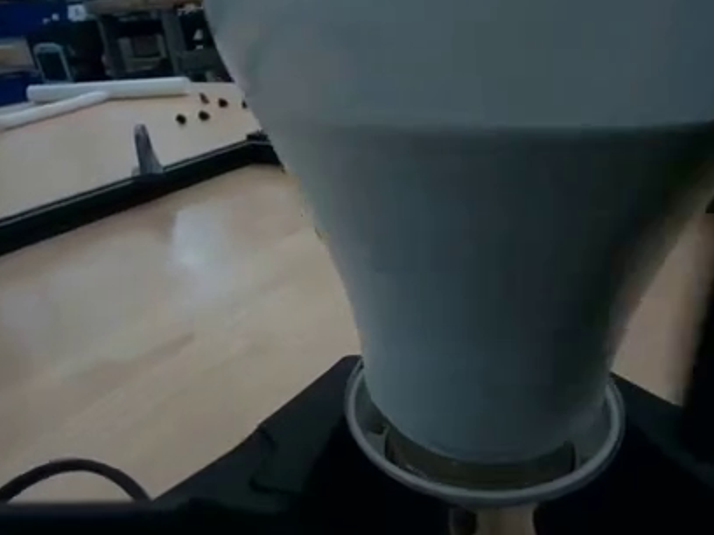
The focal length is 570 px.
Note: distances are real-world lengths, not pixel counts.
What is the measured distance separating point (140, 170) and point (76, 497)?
0.34 metres

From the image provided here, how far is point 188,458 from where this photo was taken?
0.650ft

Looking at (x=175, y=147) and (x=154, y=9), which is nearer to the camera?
(x=175, y=147)

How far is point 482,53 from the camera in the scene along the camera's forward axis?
4.1cm

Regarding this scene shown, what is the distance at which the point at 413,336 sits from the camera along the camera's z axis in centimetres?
6.2

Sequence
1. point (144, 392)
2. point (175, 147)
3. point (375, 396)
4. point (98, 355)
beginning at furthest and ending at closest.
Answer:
1. point (175, 147)
2. point (98, 355)
3. point (144, 392)
4. point (375, 396)

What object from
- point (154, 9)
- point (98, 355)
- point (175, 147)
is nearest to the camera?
point (98, 355)

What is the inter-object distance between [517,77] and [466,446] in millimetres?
46

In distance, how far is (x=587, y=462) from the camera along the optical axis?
0.07 metres

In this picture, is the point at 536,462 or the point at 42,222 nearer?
the point at 536,462

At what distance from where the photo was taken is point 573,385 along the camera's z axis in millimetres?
65

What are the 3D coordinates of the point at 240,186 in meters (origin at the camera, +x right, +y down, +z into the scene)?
(-0.096, -0.068, 0.492)

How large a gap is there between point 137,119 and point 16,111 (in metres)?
0.25

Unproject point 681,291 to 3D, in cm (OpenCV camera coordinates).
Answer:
(15.8, 1.1, 26.0)

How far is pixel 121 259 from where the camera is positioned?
1.231ft

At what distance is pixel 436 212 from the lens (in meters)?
0.05

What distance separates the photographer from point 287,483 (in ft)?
0.20

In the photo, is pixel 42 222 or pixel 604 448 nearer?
pixel 604 448

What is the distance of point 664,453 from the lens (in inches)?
2.55

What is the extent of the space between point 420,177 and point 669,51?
0.068 feet

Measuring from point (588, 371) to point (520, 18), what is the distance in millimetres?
42

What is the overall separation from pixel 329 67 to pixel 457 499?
0.05m

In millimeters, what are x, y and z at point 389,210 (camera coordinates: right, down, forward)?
(3, -5, 51)
